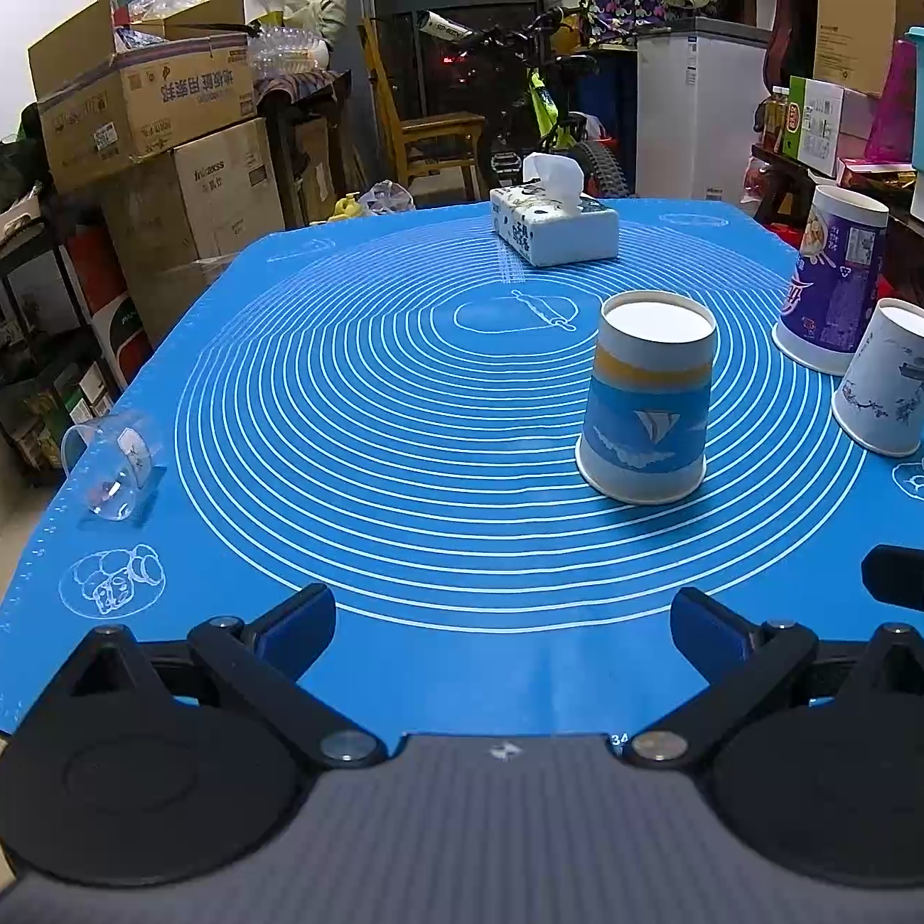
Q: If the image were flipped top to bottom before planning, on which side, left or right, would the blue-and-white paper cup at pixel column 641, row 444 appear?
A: right
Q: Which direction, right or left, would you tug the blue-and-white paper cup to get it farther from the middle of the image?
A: right
